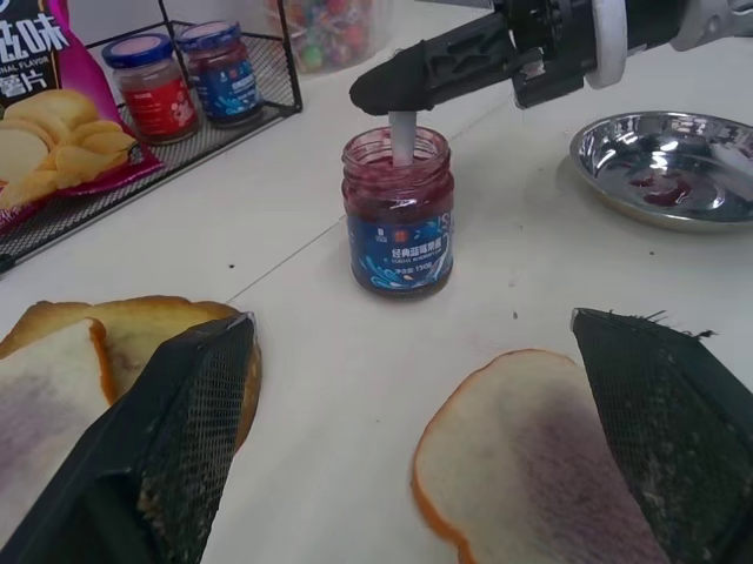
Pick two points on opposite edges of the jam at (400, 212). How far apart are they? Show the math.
Real size ≈ 5.3 cm
Edge pixels: (345, 212), (451, 212)
Size in the image = 451 − 345 = 106 px
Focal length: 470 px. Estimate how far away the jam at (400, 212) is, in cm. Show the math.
Depth = focal length × real size / size in the image = 470 × 5.3 / 106 = 23.5 cm
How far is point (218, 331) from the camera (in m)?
0.083
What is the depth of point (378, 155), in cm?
23.2
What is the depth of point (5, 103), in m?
0.290
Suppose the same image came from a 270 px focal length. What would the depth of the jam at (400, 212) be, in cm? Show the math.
Depth = focal length × real size / size in the image = 270 × 5.3 / 106 = 13.5 cm
